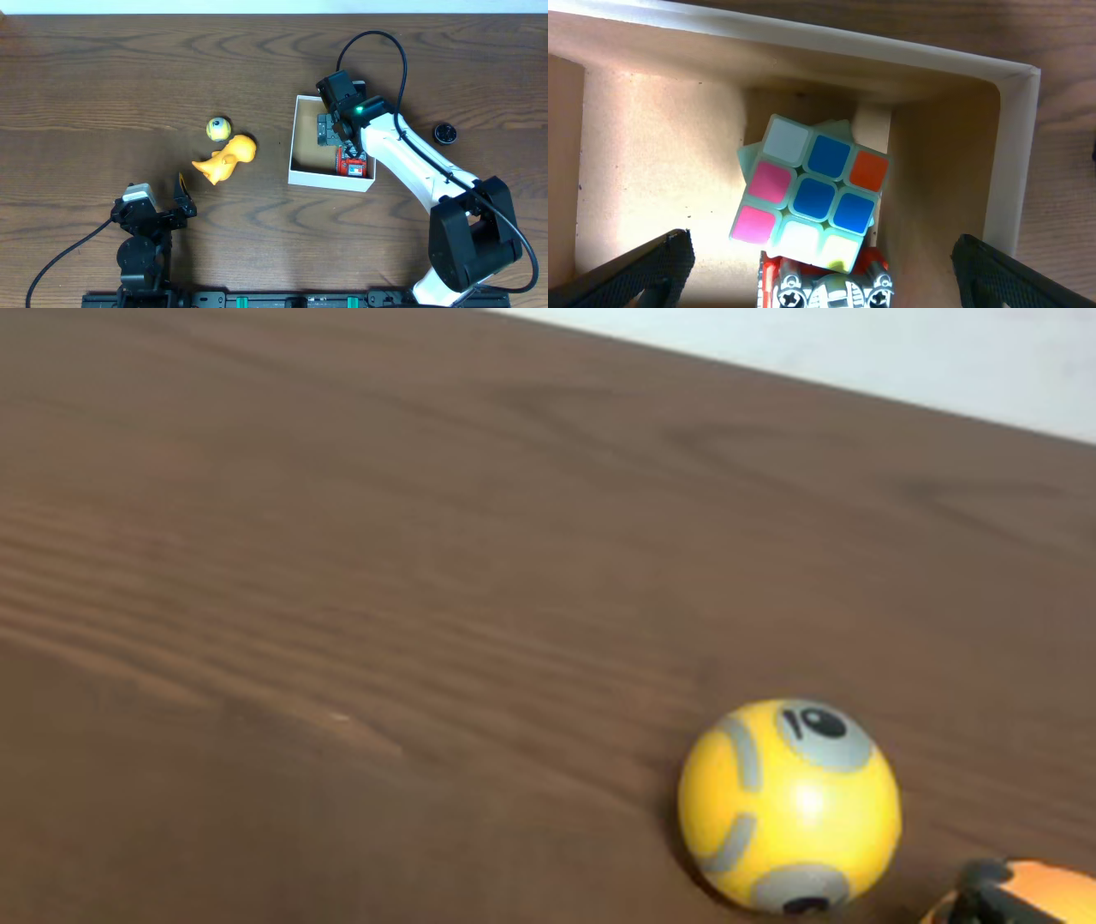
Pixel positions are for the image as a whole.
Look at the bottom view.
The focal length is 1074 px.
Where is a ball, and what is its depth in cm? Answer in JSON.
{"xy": [791, 809], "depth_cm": 27.2}
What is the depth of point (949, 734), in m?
0.377
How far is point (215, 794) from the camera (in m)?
0.310
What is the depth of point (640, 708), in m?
0.365
